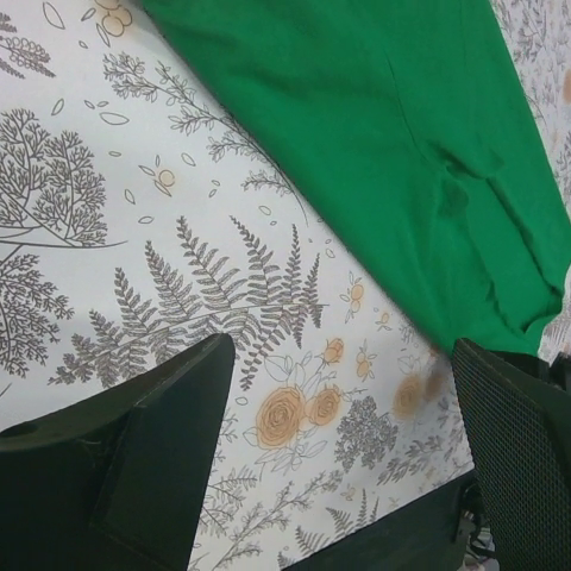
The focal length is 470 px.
Does the shirt located at (376, 132) lie left or right of the jaws? Right.
